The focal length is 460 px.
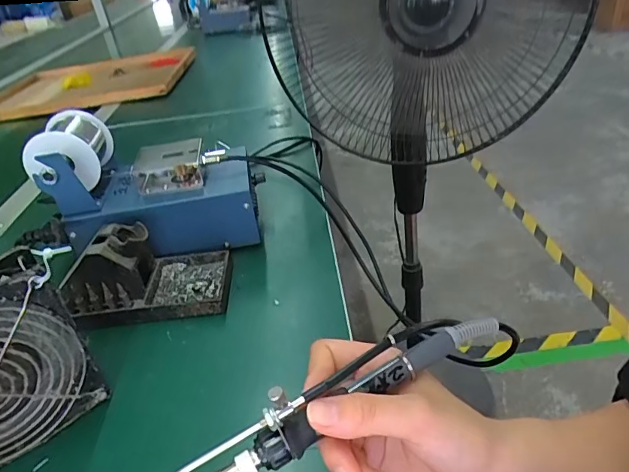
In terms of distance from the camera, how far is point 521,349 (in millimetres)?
1270

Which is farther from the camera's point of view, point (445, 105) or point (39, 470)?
point (445, 105)

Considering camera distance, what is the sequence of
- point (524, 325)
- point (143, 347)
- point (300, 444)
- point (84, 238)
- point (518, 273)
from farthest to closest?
point (518, 273) → point (524, 325) → point (84, 238) → point (143, 347) → point (300, 444)

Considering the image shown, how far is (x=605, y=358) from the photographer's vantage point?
1231mm

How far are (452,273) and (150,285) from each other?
1.256m

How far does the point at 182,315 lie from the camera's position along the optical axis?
399 millimetres

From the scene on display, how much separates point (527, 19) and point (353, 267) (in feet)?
3.477

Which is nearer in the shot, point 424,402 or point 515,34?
point 424,402

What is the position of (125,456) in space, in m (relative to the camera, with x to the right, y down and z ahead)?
(-0.123, 0.143, 0.298)

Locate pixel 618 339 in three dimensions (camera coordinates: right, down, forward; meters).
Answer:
(0.849, 0.289, 1.286)

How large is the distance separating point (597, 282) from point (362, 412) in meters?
1.513

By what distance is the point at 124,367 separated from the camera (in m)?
0.356

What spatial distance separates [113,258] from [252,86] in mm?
846

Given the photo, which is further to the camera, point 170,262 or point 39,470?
point 170,262

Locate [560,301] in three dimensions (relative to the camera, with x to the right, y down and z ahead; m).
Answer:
(0.753, 0.199, 1.405)

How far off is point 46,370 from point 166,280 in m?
0.157

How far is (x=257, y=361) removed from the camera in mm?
357

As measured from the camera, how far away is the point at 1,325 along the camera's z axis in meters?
0.268

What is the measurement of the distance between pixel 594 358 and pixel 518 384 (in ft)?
0.839

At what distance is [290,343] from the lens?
372 mm

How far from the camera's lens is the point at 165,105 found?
3.533 feet

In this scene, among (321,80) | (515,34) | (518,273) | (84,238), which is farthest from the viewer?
(518,273)

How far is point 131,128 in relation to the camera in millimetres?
862
